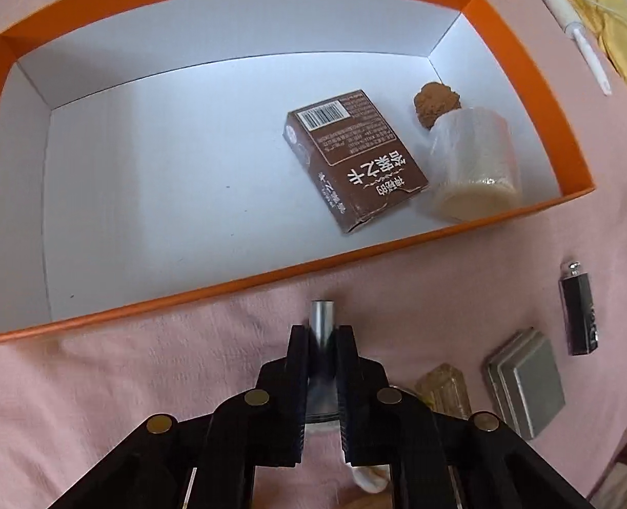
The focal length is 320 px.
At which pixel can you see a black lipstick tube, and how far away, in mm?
[579,311], 147 mm

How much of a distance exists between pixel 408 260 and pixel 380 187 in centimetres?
3.8

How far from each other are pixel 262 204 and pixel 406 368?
0.322 ft

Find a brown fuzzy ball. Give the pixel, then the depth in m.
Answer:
[437,103], 0.145 m

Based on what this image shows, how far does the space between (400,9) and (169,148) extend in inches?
5.53

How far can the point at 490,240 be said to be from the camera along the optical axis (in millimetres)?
153

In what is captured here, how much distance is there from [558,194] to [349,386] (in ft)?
0.427

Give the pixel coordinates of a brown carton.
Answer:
[356, 157]

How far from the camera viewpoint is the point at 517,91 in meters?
0.122

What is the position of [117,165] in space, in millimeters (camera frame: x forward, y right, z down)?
(125, -94, -43)

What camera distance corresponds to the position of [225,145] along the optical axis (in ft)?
0.448

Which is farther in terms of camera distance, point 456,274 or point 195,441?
point 456,274

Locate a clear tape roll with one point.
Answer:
(474, 164)

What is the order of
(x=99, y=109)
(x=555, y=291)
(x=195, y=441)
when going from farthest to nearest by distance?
(x=555, y=291)
(x=99, y=109)
(x=195, y=441)

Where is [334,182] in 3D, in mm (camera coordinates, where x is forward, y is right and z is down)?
(126, 8, -29)

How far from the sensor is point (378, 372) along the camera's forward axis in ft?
0.298

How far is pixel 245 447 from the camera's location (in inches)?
2.39

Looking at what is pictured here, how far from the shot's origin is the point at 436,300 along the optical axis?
0.141 meters

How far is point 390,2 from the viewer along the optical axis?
0.122 m

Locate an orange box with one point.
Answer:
(228,285)

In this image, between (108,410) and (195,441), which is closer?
(195,441)

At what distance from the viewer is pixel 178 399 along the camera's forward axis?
0.370 ft

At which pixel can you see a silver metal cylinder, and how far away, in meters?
(322, 323), 0.115 meters
